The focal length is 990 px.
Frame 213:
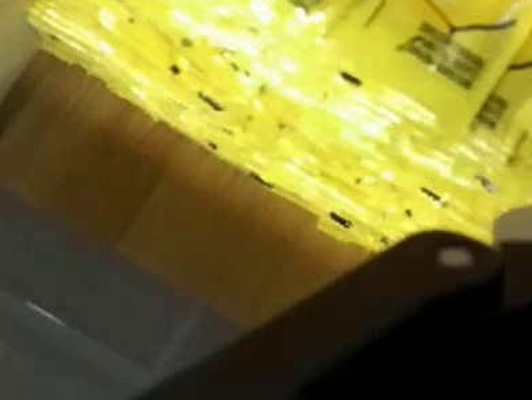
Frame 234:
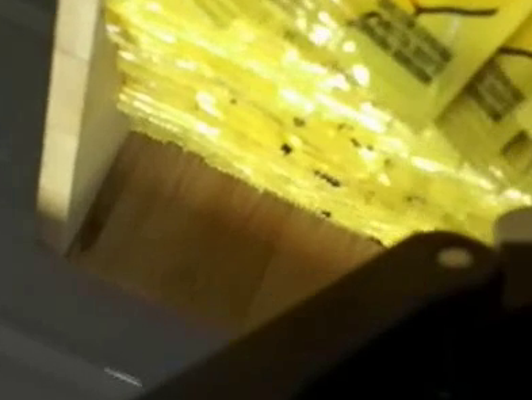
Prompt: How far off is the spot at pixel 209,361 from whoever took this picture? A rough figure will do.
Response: 4 in.

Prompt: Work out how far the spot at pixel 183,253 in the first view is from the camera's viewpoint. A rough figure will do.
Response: 12 in.

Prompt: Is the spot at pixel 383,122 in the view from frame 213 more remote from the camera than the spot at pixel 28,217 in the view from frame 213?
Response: No.

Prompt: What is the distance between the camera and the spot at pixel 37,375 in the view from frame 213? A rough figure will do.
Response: 15 in.

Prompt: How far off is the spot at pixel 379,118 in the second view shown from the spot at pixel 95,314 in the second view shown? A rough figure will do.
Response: 8 in.

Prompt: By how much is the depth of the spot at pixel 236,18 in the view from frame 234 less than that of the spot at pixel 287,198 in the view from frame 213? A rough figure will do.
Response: 5 in.

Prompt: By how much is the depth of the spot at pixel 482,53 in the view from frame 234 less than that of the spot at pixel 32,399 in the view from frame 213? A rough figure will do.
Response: 9 in.

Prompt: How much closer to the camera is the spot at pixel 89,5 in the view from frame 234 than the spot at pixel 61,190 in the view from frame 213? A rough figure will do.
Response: 4 in.

